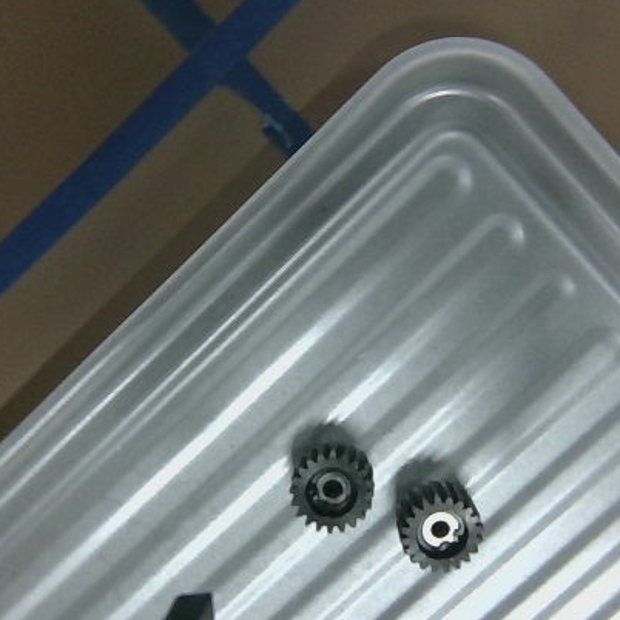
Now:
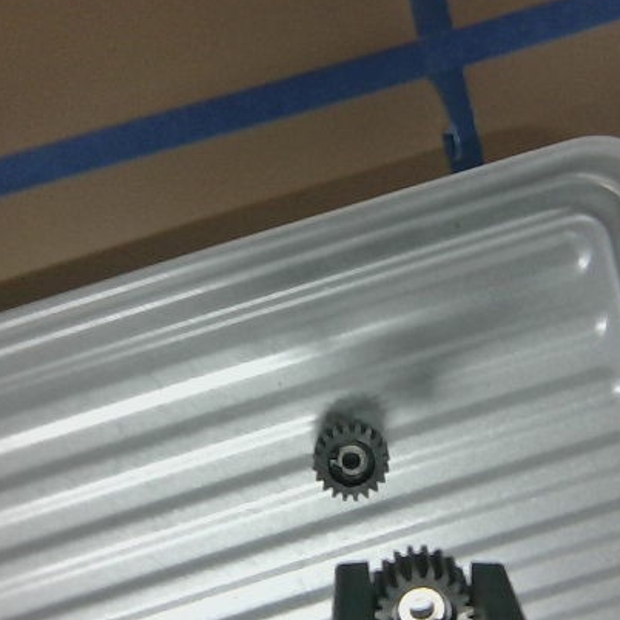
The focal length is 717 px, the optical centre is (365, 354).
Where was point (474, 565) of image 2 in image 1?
moved
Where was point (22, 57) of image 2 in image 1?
out of view
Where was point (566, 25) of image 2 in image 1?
out of view
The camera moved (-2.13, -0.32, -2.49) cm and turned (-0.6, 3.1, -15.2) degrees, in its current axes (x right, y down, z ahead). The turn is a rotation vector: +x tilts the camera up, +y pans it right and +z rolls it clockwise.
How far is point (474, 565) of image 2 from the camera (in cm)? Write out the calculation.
Same point in image 1: it moved, so can't triangulate
Depth ≈ 15.7 cm
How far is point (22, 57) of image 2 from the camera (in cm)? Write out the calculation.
Same point in image 1: out of view, so can't triangulate
Depth ≈ 19.2 cm
